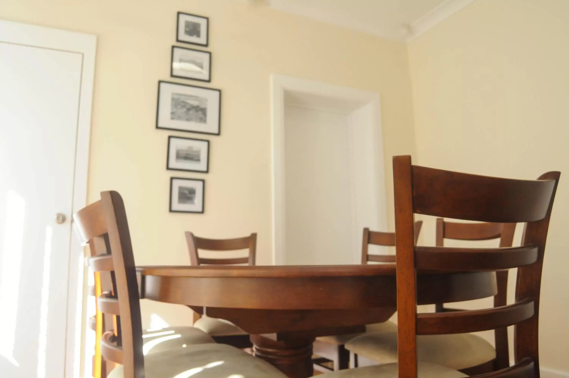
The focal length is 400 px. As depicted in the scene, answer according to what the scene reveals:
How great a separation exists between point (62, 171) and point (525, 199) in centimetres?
249

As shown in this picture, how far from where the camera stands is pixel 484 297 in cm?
105

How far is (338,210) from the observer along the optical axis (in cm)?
360

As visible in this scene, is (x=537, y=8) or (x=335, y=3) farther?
(x=335, y=3)

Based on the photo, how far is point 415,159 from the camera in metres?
3.72

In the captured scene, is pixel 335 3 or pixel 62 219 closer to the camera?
pixel 62 219

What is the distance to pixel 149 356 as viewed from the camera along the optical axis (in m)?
1.15

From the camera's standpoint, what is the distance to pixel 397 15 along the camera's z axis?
3.55 meters

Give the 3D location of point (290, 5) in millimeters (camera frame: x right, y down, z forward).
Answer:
(50, -1517, 3352)

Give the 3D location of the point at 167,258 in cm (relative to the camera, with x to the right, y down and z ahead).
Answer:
(-77, 46, 266)

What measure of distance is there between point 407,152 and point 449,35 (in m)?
1.05

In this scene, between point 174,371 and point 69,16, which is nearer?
point 174,371

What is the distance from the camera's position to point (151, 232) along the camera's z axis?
8.68 feet

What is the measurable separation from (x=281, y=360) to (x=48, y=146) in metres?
2.01

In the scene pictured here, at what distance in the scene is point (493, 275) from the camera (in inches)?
43.8

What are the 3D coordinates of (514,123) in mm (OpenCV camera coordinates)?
(1631, -463, 2871)

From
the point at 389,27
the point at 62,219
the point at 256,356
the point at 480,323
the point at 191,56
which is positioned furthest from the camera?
the point at 389,27

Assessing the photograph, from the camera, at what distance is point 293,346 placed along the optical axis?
4.48 feet

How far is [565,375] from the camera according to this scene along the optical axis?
2443mm

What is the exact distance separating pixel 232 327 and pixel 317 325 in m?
0.83

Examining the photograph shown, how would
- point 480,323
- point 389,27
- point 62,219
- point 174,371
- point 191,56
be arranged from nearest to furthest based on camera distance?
point 480,323 → point 174,371 → point 62,219 → point 191,56 → point 389,27

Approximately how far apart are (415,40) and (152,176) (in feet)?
9.00

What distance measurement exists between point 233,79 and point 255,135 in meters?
0.45
